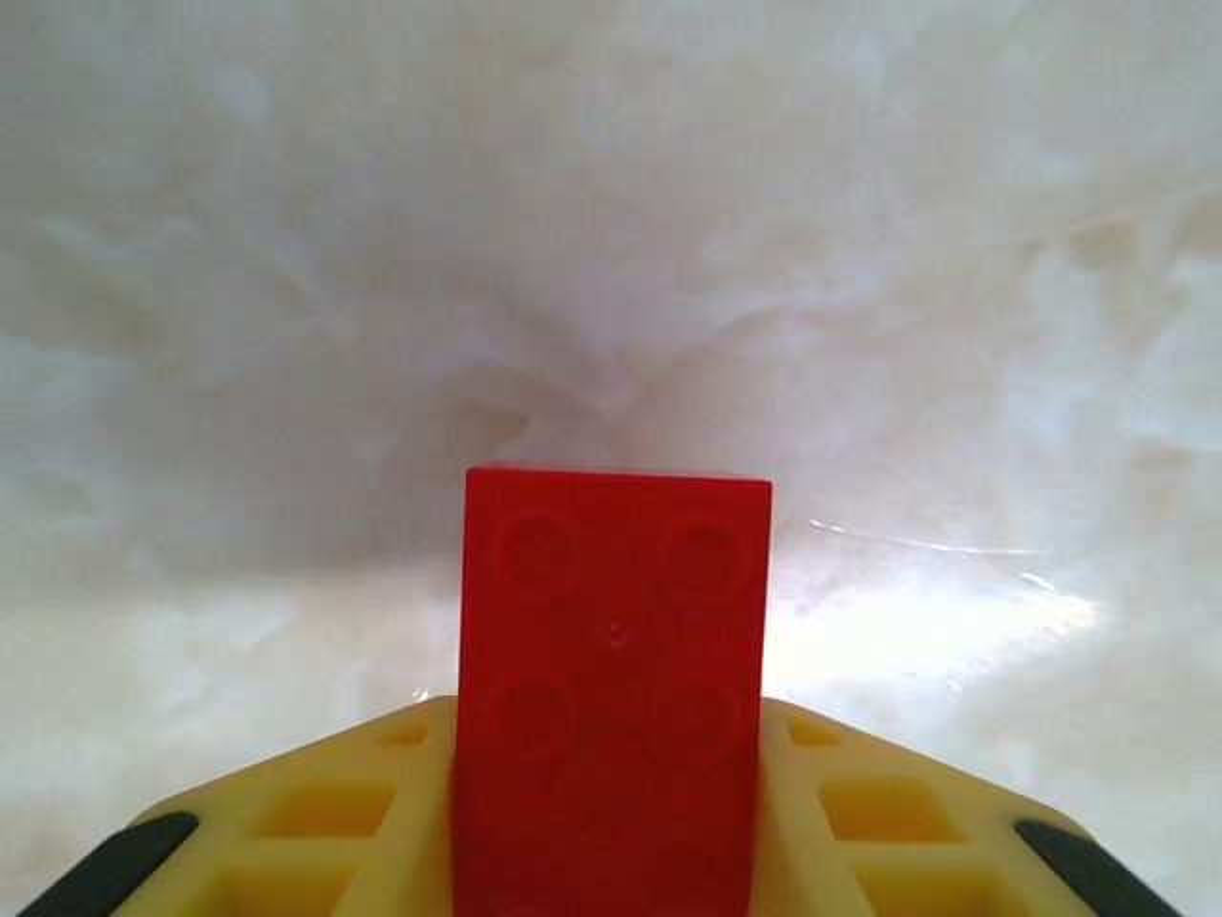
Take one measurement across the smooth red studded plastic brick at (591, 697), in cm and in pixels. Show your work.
Physical size ≈ 3.1 cm
Endpoints: (460, 691), (758, 706)
Size in pixels = √((758 − 460)² + (706 − 691)²) = 298 px
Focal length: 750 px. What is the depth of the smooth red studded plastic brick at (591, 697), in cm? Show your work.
Distance = focal length × physical size / size in pixels = 750 × 3.1 / 298 = 7.8 cm
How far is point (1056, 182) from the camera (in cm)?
10.9
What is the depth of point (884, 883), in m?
0.058
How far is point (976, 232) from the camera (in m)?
0.111
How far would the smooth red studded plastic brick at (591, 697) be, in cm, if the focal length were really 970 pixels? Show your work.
Distance = focal length × physical size / size in pixels = 970 × 3.1 / 298 = 10.1 cm
